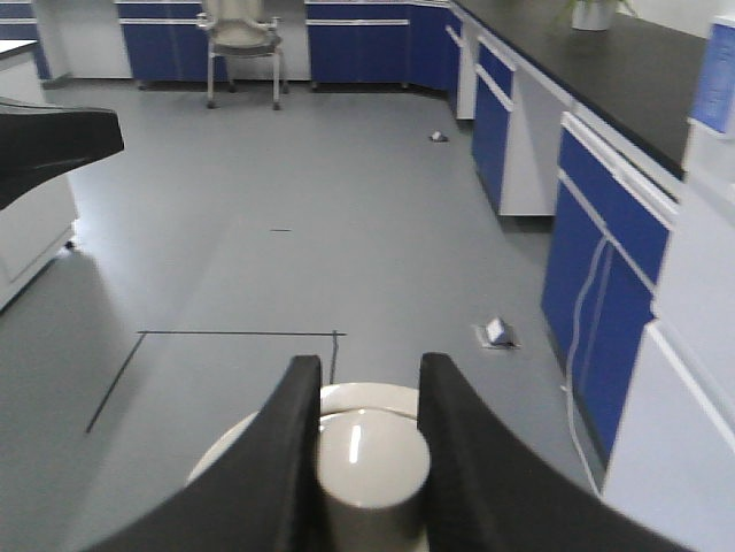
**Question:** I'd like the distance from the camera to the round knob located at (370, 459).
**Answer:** 0.10 m.

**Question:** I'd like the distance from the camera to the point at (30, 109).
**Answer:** 0.26 m.

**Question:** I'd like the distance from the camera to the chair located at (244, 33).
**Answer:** 4.03 m.

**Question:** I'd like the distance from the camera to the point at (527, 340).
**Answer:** 1.76 m.

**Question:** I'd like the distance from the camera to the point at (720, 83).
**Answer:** 0.58 m.

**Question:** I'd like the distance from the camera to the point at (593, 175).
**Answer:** 1.29 m.

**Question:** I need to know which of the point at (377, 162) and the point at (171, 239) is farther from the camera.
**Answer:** The point at (377, 162).

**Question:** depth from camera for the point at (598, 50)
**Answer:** 1.85 m.

